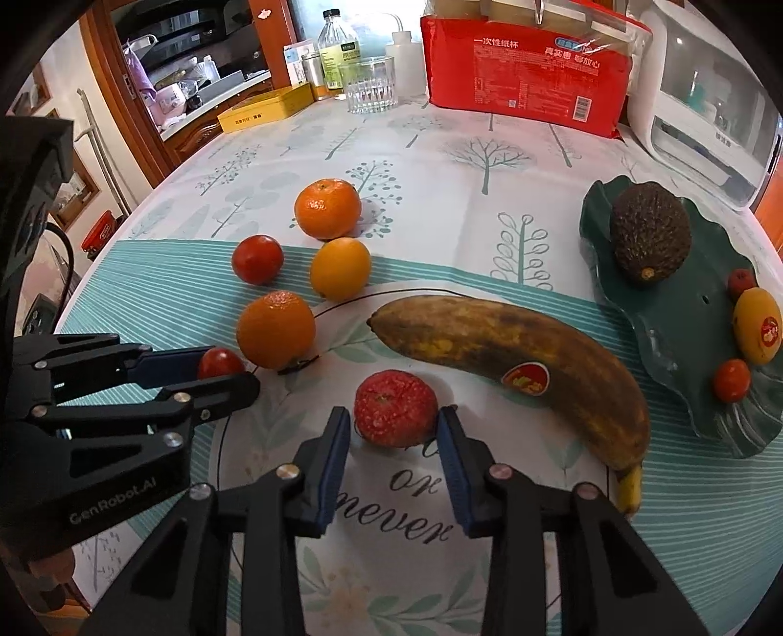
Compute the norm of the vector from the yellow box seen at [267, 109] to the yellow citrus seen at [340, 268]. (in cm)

48.3

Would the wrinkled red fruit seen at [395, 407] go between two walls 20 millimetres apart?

no

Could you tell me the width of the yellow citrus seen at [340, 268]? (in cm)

3.2

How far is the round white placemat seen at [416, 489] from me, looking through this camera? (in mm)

115

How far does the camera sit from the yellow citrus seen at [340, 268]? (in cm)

15.0

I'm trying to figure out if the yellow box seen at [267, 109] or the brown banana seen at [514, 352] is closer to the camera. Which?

brown banana

